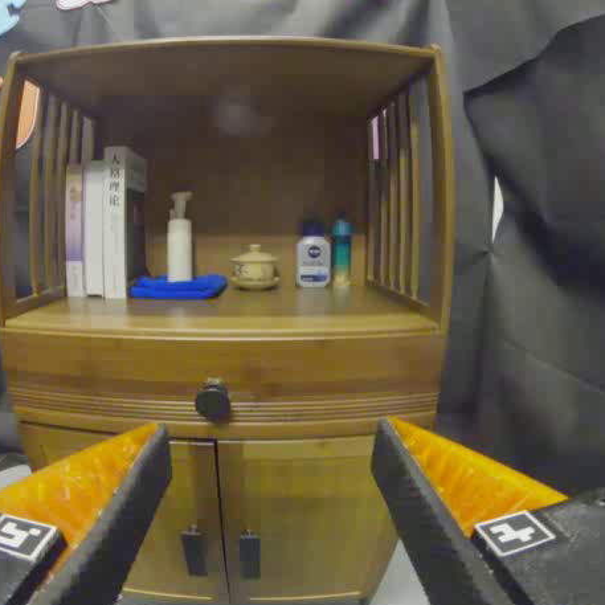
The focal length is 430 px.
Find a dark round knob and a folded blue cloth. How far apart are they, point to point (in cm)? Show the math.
Dark round knob: at (213, 400), depth ~ 44.3 cm
Folded blue cloth: at (179, 290), depth ~ 66.8 cm
Gap in the image plane ~ 14.8 cm
Depth gap = 66.8 - 44.3 = 22.5 cm
Distance = sqrt(gap in the image plane**2 + depth gap**2) = sqrt(14.8**2 + 22.5**2) = 26.9 cm
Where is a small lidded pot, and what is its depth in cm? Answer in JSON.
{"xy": [254, 268], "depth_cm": 74.1}
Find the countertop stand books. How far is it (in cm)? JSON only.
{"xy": [105, 225], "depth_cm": 63.9}
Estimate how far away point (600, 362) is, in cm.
64.2
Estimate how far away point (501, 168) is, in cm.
101.1
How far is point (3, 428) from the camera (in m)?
1.04
